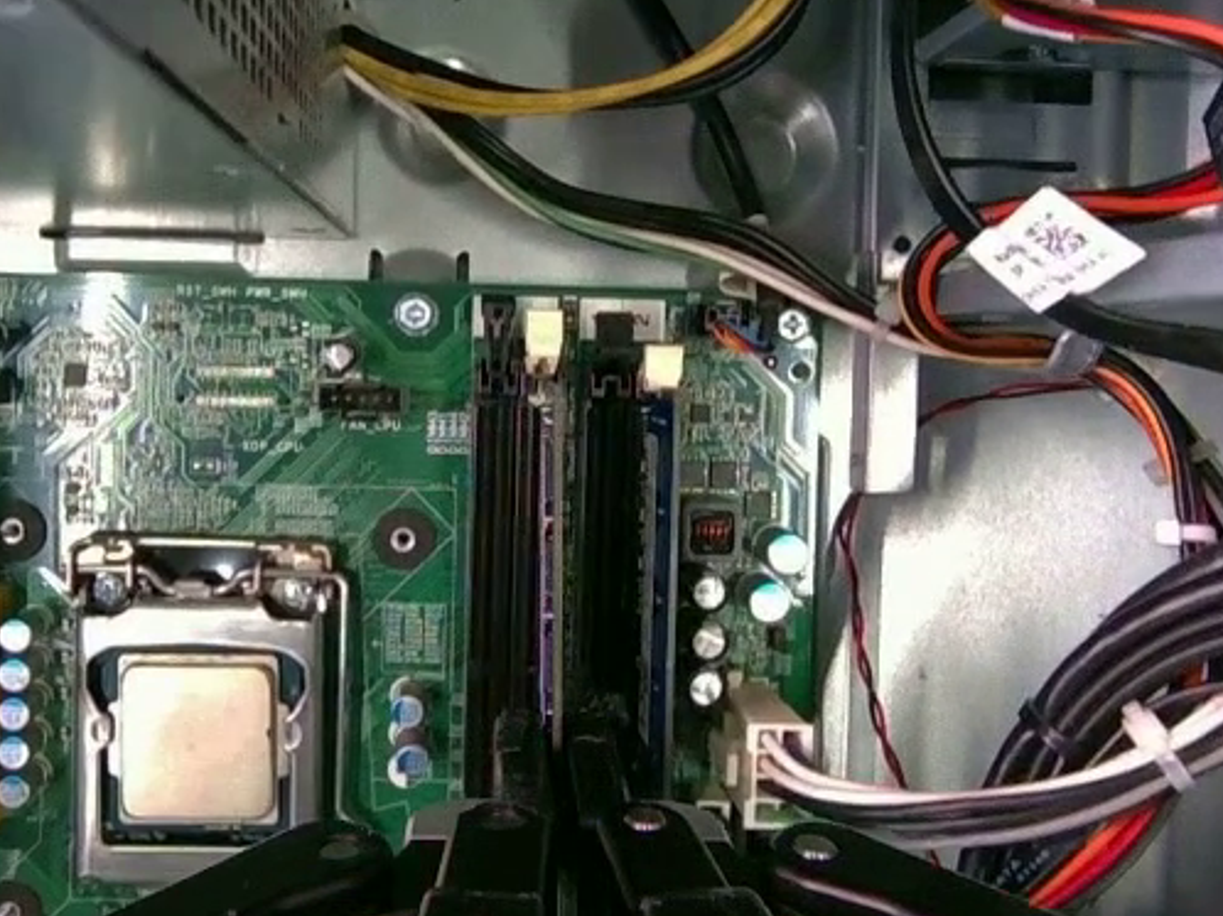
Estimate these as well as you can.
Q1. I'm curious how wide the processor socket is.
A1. The span of the processor socket from edge to edge is 3.1 cm.

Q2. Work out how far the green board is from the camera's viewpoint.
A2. The depth of the green board is 19.0 cm.

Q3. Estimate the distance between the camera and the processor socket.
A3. The depth at the processor socket is 18.4 cm.

